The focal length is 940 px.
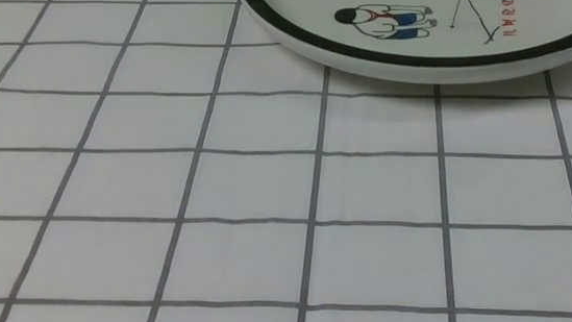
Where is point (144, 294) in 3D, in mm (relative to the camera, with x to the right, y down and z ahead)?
(-46, 43, 314)

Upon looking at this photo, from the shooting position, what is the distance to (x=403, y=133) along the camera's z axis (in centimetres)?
37.1

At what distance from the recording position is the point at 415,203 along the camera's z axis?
1.112 ft

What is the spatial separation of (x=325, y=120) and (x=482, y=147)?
0.211 ft

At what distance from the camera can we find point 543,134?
1.199ft

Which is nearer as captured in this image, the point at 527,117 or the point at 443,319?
the point at 443,319

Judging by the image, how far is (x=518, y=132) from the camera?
368 millimetres

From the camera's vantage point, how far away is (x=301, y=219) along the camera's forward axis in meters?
0.337

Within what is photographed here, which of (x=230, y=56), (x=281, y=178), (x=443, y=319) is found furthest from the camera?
(x=230, y=56)

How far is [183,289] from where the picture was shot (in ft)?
1.030

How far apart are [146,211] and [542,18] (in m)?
0.200

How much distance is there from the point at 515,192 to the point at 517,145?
0.028 m

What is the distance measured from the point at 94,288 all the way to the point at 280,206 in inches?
2.78

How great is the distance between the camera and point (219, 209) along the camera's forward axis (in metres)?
0.344

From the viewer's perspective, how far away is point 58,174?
0.365m

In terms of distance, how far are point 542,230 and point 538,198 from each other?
0.016 meters

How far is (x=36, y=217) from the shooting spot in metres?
0.347

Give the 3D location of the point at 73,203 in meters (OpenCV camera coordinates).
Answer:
(-0.077, 0.015, 0.351)

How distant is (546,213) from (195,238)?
0.124 metres

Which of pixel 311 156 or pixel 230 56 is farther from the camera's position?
pixel 230 56

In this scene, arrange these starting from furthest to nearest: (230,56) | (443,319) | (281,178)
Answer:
(230,56) → (281,178) → (443,319)

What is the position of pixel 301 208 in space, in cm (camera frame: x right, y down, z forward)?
(0.6, 1.7, 34.1)

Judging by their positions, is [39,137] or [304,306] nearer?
[304,306]
